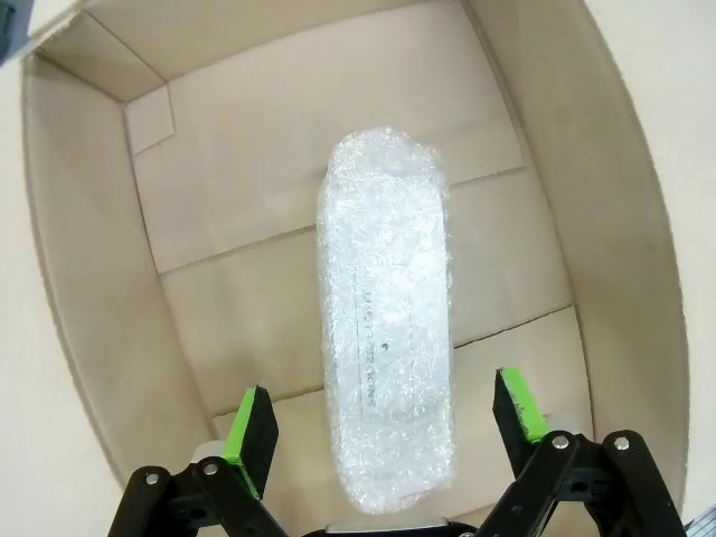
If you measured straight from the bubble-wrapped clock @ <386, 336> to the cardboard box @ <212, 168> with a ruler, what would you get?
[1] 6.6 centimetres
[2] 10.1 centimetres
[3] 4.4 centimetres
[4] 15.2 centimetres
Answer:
4
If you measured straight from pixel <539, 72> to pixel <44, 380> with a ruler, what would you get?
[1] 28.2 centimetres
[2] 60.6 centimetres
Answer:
1
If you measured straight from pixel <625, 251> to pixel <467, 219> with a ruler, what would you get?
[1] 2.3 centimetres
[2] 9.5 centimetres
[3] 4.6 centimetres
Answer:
2
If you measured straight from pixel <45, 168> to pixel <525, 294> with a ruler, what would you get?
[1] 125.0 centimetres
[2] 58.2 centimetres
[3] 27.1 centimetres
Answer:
3
